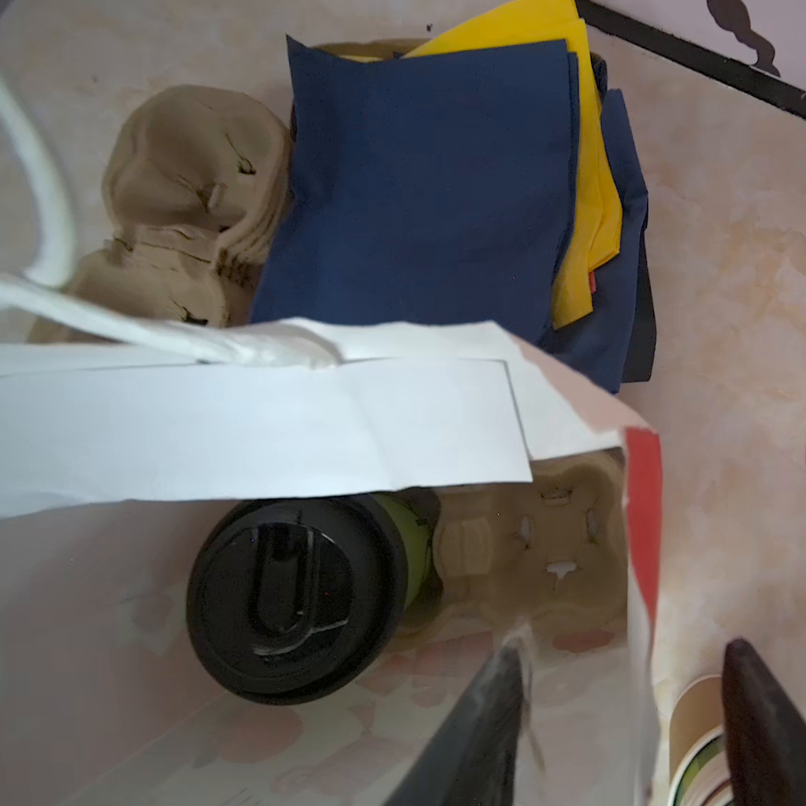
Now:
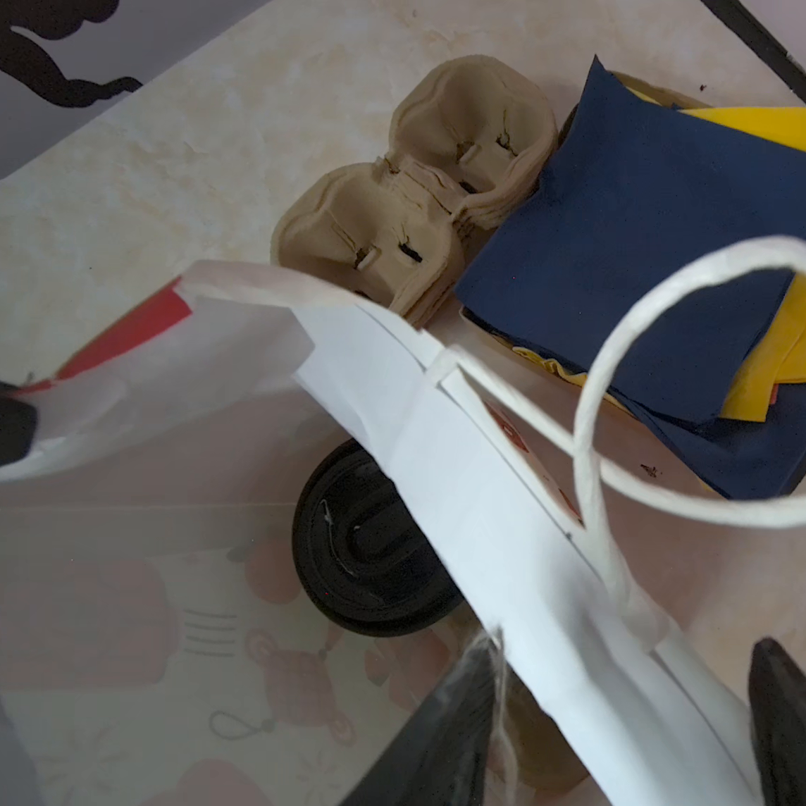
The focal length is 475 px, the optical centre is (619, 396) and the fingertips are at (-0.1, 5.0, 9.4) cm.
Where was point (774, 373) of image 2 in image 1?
[585, 262]
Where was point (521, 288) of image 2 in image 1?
[320, 303]
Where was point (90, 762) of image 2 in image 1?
out of view
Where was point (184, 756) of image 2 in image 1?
out of view
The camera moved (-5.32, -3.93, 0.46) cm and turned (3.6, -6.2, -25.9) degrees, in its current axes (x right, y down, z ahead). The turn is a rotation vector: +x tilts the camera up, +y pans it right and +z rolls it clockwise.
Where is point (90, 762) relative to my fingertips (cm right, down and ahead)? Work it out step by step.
Same point in image 1: out of view, so can't triangulate
Depth by eye ≈ 14.0 cm
Right of the camera ≈ -15.6 cm
Down from the camera ≈ 10.2 cm
From the fingertips = (right, down, depth) - fingertips = (-15.6, 10.2, 14.0) - (-0.1, 5.0, 9.4) = (-15.5, 5.2, 4.6) cm
Between the fingers? no
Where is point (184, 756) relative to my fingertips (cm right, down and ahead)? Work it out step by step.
Same point in image 1: out of view, so can't triangulate
Depth by eye ≈ 16.0 cm
Right of the camera ≈ -14.6 cm
Down from the camera ≈ 11.4 cm
From the fingertips = (right, down, depth) - fingertips = (-14.6, 11.4, 16.0) - (-0.1, 5.0, 9.4) = (-14.5, 6.4, 6.6) cm
Between the fingers? no
